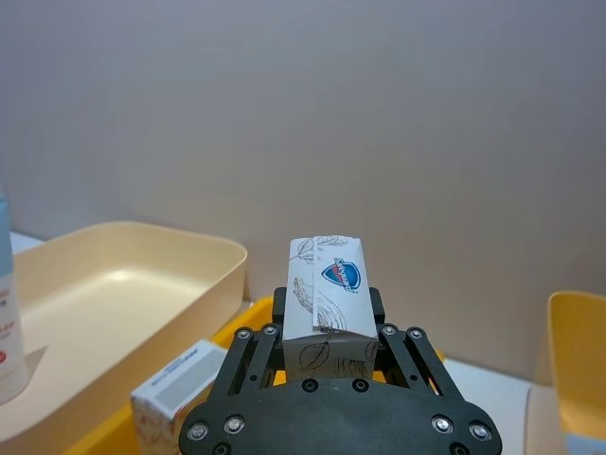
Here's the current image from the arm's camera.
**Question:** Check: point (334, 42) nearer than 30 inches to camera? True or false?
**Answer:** true

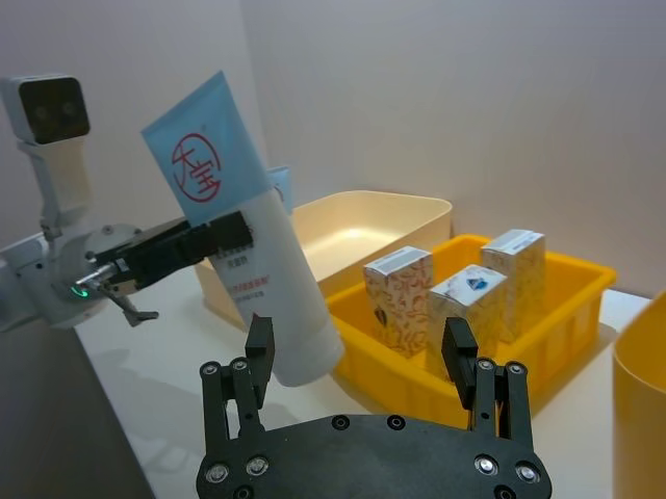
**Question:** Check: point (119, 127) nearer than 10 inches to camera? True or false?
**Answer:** false

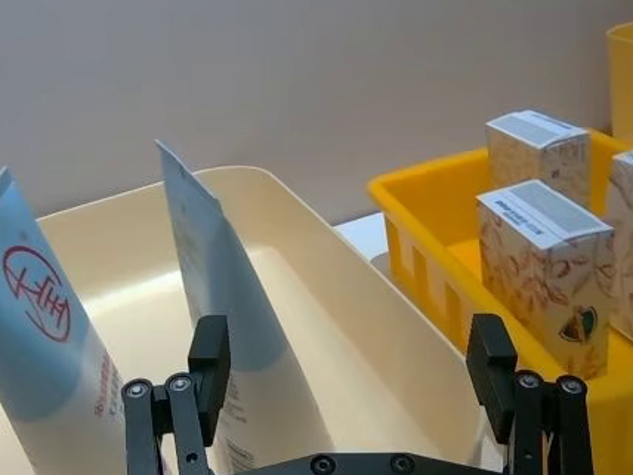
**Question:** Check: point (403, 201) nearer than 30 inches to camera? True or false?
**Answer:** true

